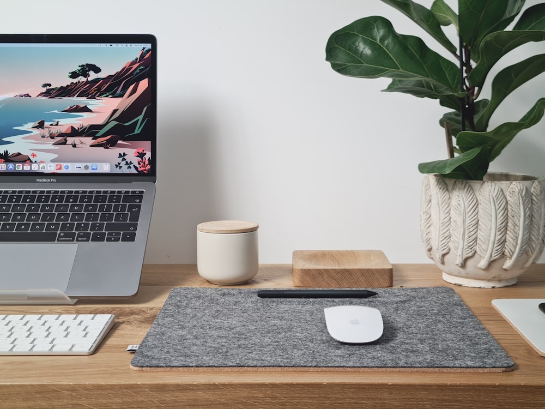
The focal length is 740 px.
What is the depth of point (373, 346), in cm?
75.2
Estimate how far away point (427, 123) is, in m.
1.076
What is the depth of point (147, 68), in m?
0.979
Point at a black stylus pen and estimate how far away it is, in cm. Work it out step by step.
Position in the image: (315, 293)
Endpoints: (257, 293), (376, 294)
Apparent span = sqrt((376 - 257)**2 + (294 - 293)**2) = 119 px
Actual span ~ 14.2 cm
Depth = focal length * actual span / apparent span = 740 * 14.2 / 119 = 88.3 cm
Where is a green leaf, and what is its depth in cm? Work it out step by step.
Position in the image: (388, 55)
Endpoints: (329, 38), (456, 76)
Apparent span = sqrt((456 - 329)**2 + (76 - 38)**2) = 133 px
Actual span ~ 15.9 cm
Depth = focal length * actual span / apparent span = 740 * 15.9 / 133 = 88.5 cm
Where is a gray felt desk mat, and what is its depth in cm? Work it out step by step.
Position in the image: (308, 336)
Endpoints: (150, 333), (493, 338)
Apparent span = sqrt((493 - 150)**2 + (338 - 333)**2) = 343 px
Actual span ~ 35.8 cm
Depth = focal length * actual span / apparent span = 740 * 35.8 / 343 = 77.2 cm
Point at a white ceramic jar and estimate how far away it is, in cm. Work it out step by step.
Position in the image: (227, 251)
Endpoints: (226, 220), (228, 284)
Apparent span = sqrt((228 - 226)**2 + (284 - 220)**2) = 64 px
Actual span ~ 8.0 cm
Depth = focal length * actual span / apparent span = 740 * 8.0 / 64 = 92.5 cm
